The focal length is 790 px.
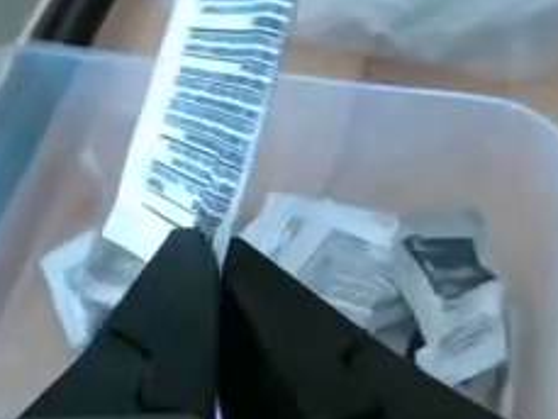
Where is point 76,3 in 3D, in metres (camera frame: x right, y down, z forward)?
(-0.095, -0.096, 0.355)

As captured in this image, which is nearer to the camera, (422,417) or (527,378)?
(422,417)

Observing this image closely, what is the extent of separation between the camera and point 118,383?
0.215ft

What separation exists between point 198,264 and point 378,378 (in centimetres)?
3.2

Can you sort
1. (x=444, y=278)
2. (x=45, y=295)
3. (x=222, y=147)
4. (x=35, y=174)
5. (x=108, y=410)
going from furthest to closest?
(x=35, y=174) > (x=45, y=295) > (x=444, y=278) > (x=222, y=147) > (x=108, y=410)

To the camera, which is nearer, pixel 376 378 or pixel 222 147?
pixel 376 378

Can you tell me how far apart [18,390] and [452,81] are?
0.668ft

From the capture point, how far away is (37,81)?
0.268 metres

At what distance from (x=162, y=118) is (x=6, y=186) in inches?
7.98

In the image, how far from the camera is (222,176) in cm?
11.2

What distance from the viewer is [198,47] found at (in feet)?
0.400

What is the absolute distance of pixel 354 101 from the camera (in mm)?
325

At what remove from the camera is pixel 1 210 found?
310 millimetres

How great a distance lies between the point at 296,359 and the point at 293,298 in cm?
1.5

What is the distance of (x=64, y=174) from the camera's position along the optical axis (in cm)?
32.4

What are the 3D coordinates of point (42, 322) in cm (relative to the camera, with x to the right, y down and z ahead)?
(-9.0, 4.3, 29.3)

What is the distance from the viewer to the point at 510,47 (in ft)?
1.030
